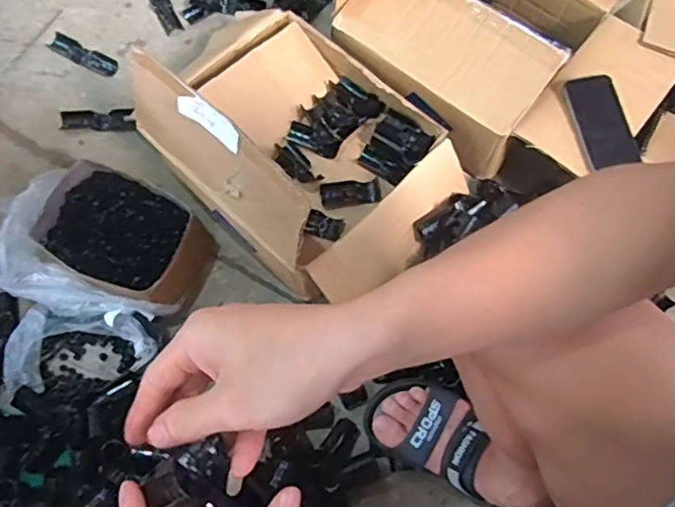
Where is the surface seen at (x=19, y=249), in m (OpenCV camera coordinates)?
(-0.430, -0.006, 0.811)

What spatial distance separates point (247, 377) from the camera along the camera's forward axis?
305 mm

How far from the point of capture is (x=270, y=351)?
306 mm

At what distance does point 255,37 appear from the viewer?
878 mm

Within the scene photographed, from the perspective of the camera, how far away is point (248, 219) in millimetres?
738

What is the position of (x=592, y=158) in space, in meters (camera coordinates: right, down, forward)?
(0.329, -0.122, 0.761)

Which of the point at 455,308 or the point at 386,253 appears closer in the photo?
the point at 455,308

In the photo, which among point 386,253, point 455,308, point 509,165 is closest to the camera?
point 455,308

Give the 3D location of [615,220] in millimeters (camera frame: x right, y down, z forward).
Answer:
(159, -19, 339)

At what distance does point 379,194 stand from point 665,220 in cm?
50.2

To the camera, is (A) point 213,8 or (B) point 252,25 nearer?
(B) point 252,25

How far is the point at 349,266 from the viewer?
742 millimetres

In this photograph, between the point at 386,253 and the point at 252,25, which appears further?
the point at 252,25

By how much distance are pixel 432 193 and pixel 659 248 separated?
478mm

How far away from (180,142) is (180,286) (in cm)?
20.8

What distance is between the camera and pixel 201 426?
32.1 centimetres

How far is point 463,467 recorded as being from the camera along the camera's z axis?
2.248 ft

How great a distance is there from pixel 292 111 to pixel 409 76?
0.174m

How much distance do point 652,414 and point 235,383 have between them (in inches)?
12.03

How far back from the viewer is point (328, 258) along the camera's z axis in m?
0.731

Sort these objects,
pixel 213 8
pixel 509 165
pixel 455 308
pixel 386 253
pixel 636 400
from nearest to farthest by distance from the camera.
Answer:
1. pixel 455 308
2. pixel 636 400
3. pixel 386 253
4. pixel 509 165
5. pixel 213 8

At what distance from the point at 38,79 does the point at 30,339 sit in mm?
461

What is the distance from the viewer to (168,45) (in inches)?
39.41
